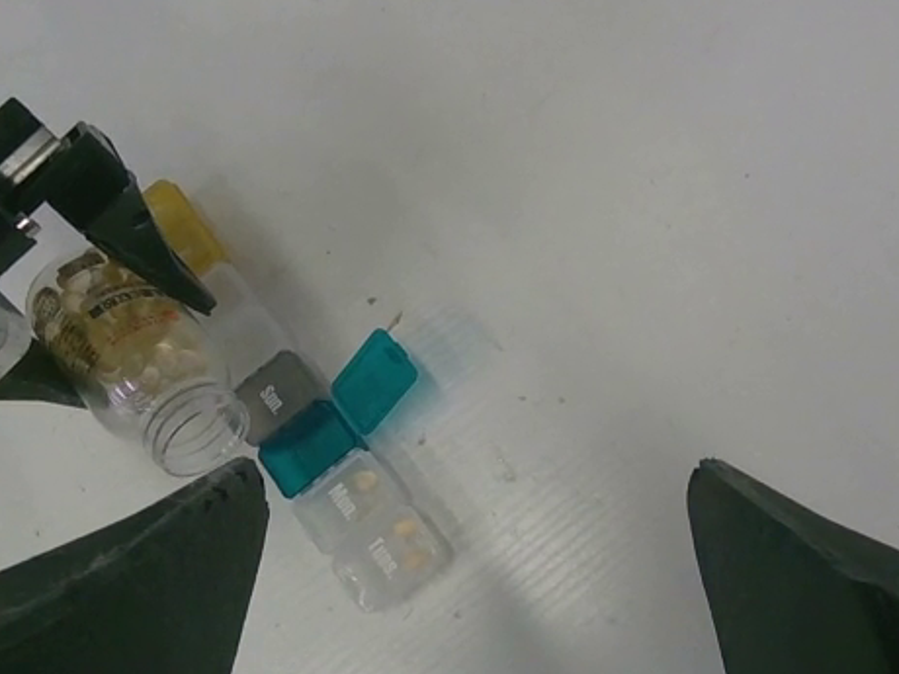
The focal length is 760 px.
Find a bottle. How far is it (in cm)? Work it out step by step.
Position in the image: (141, 362)
Edges: (84, 401), (195, 321)
Span in the image = √((195 - 84)² + (401 - 321)²) = 137 px
Physical span ≈ 4.8 cm
Depth = focal length × physical span / span in the image = 760 × 4.8 / 137 = 26.6 cm
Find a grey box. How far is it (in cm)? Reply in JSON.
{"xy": [284, 385], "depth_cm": 32.5}
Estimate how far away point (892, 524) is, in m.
0.29
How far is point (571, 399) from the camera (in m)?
0.33
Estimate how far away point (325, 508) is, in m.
0.31
